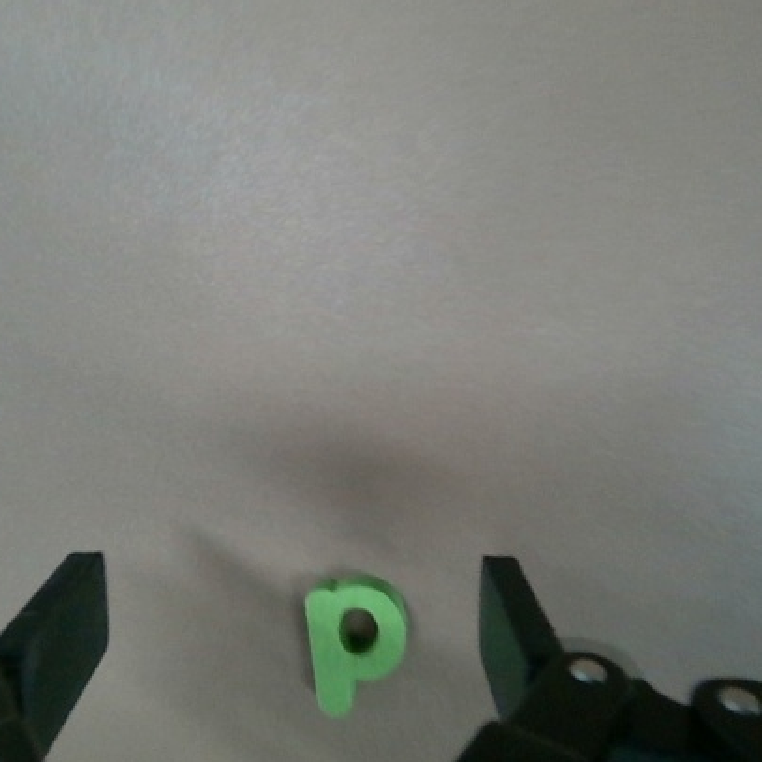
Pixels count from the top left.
Gripper needs to face the green letter. What's the shift across and up/down?

Right: 1.5 centimeters, down: 1.3 centimeters

would 4 centimeters of forward travel leave the gripper short of the green letter

No

